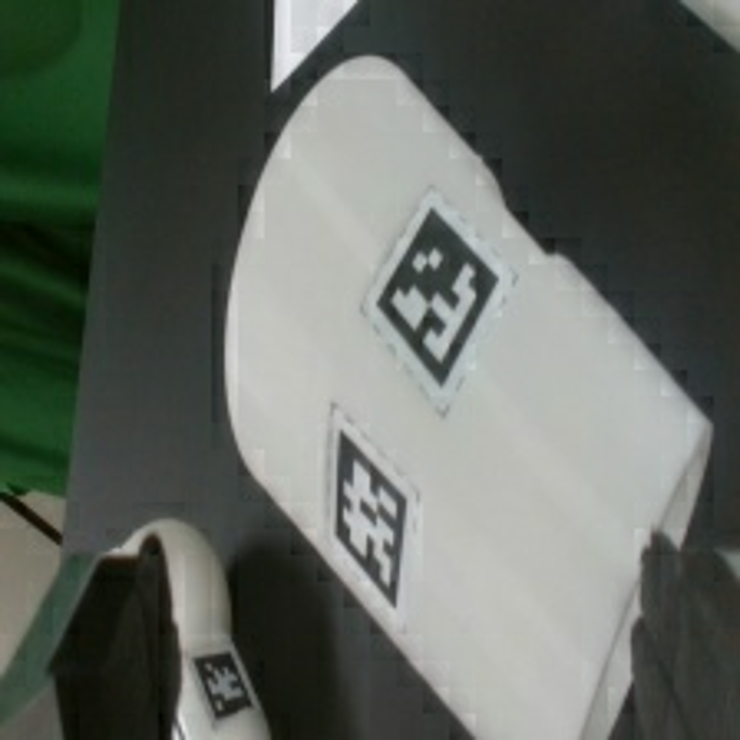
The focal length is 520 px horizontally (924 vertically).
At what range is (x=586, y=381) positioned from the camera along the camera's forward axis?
104 millimetres

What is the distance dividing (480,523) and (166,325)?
30.4cm

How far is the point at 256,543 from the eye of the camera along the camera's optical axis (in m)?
0.255

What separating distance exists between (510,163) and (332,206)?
0.090 m

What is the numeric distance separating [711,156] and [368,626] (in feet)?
0.474

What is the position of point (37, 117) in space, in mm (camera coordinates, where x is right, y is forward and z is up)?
(-652, 1011, 268)

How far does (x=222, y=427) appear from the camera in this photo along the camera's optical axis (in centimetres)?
29.1

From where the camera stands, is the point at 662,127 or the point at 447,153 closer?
the point at 447,153

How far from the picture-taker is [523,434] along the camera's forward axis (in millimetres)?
103

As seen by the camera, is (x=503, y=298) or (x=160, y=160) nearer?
(x=503, y=298)

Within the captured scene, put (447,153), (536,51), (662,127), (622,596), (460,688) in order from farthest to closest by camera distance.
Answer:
(536,51)
(662,127)
(447,153)
(460,688)
(622,596)

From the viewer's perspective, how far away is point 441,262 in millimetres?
119

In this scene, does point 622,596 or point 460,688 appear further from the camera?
point 460,688

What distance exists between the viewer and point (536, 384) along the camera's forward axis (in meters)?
0.105

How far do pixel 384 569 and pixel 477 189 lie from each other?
0.056 meters

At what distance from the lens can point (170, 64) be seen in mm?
427

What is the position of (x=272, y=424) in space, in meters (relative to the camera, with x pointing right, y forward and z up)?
(-0.027, 0.135, -0.009)

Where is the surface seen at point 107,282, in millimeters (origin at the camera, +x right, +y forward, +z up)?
(-227, 444, 39)

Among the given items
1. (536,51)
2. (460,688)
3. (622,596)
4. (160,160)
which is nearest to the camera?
(622,596)

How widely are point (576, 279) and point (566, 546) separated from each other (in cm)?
3.9

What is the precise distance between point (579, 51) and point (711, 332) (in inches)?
2.83

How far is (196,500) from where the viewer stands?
0.972 feet

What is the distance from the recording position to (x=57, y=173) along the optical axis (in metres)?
1.011
